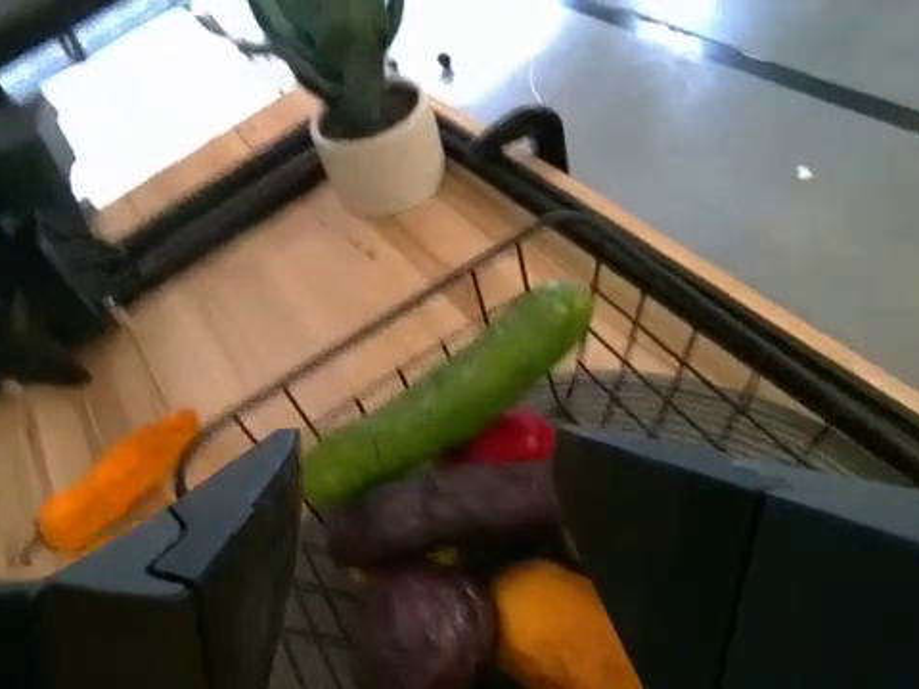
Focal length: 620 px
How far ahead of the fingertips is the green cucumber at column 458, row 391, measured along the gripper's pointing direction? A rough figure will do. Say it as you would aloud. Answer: six inches
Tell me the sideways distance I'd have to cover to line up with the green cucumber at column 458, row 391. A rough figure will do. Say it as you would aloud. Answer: right one inch
